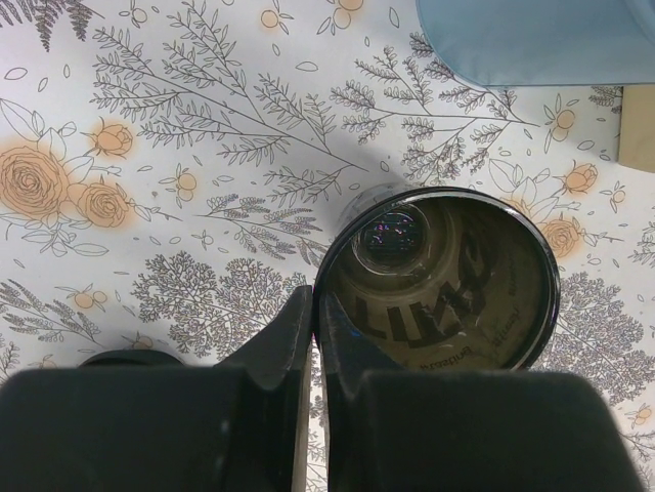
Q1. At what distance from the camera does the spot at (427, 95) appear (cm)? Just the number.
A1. 22.0

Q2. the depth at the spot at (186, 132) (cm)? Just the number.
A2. 22.2

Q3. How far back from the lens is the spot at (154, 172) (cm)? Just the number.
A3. 22.9

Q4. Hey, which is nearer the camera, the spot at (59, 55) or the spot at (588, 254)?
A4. spot at (59, 55)

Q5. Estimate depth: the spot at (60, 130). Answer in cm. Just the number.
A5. 21.8

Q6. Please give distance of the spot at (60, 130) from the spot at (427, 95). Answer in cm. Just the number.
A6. 20.3

